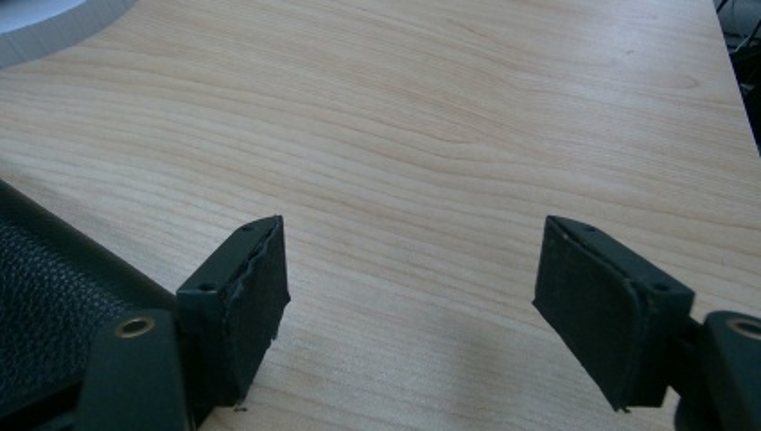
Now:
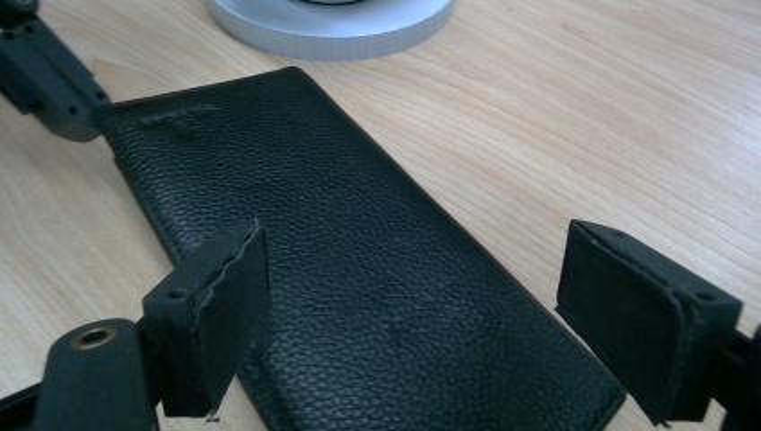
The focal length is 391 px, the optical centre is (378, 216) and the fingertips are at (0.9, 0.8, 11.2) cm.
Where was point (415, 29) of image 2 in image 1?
[78, 15]
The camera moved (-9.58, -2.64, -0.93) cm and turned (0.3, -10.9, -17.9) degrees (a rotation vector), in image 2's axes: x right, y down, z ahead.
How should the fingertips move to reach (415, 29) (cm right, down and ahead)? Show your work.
Match in image 1: (78, 15)
Lens distortion: small
Corrected for the turn = (78, 15) rotated by (-0.3, 10.9, 17.9) degrees = (247, -26)
Parallax in x = 247 - 415 = -168 px
Pixels from centre = 247 - 378 = -131 px
Depth = (focal length · move right - pixels from centre · move ahead) / parallax = (391 · (-9.58) - (-131) · (-0.93)) / (-168) = (-3745.78 - 121.83) / (-168) = -3867.61 / (-168) = 23.0 cm
Right of the camera = (x - centre x) · depth / focal length = (415 - 378) · 23.0 / 391 = 2.2 cm
Down from the camera = (y - centre y) · depth / focal length = (29 - 216) · 23.0 / 391 = -11.0 cm
Offset = (right, down, depth) - fingertips = (2.2, -11.0, 23.0) - (0.9, 0.8, 11.2) = (1.3, -11.8, 11.8) cm
Between the fingers? no
